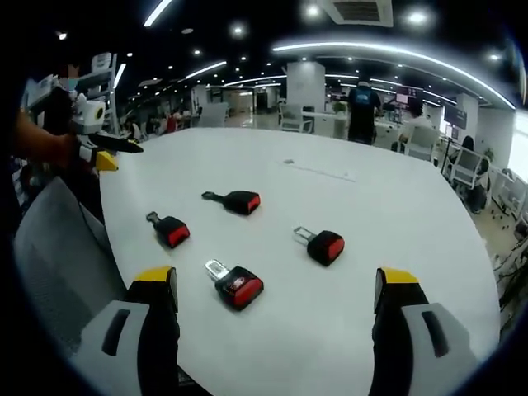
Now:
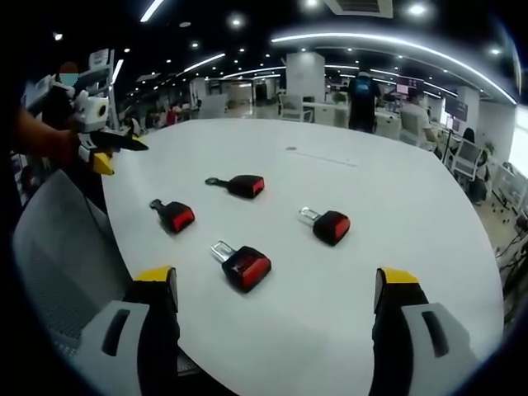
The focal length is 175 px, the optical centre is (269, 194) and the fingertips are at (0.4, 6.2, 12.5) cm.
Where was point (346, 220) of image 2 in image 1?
[340, 241]
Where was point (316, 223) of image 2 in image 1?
[310, 243]
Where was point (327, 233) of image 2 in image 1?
[321, 253]
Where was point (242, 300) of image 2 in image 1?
[236, 318]
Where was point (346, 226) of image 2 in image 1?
[341, 247]
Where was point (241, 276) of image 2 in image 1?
[234, 295]
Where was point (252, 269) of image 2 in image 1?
[245, 289]
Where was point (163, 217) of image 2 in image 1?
[159, 231]
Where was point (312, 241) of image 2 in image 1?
[305, 261]
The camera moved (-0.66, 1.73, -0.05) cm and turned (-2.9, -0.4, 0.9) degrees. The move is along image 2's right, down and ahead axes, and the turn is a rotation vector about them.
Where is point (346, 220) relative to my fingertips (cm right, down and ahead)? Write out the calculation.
Match in image 1: (340, 241)
Lens distortion: too large to triangulate
Depth by eye ≈ 25.7 cm
Right of the camera ≈ 12.1 cm
Down from the camera ≈ 4.2 cm
From the fingertips = (right, down, depth) - fingertips = (12.1, 4.2, 25.7) - (0.4, 6.2, 12.5) = (11.7, -2.0, 13.2) cm
Between the fingers? no
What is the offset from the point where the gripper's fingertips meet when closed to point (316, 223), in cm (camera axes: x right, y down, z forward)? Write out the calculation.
Match in image 1: (310, 243)
Lens distortion: too large to triangulate
Depth by eye ≈ 26.6 cm
Right of the camera ≈ 7.3 cm
Down from the camera ≈ 4.5 cm
From the fingertips = (right, down, depth) - fingertips = (7.3, 4.5, 26.6) - (0.4, 6.2, 12.5) = (6.9, -1.7, 14.1) cm
Between the fingers? no
